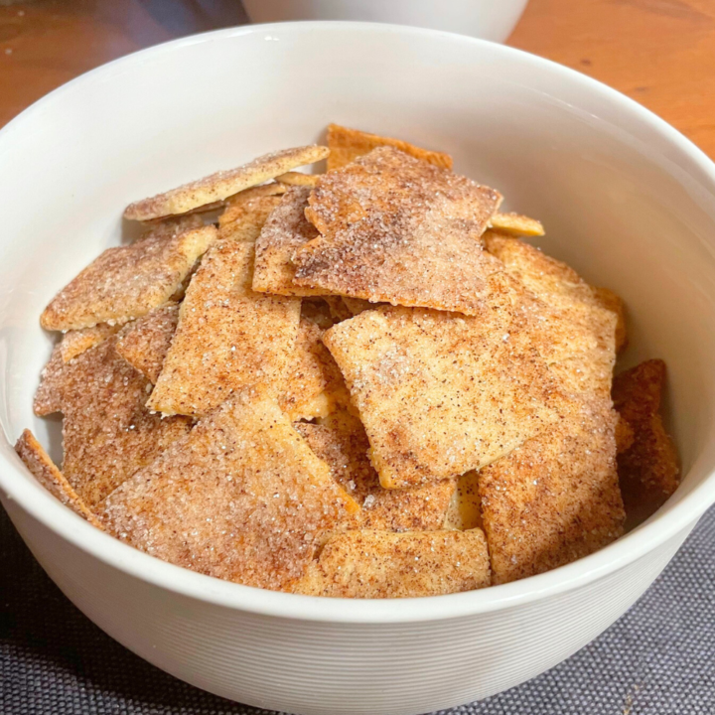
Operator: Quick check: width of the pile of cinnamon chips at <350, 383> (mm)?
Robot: ~137 millimetres
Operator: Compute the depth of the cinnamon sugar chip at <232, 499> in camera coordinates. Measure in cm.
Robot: ~21.2 centimetres
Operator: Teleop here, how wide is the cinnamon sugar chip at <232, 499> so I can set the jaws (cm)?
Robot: ~4.9 centimetres
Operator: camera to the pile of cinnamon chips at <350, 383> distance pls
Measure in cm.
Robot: ~22.8 centimetres
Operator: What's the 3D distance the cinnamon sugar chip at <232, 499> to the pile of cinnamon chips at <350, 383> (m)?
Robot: ~0.037 metres
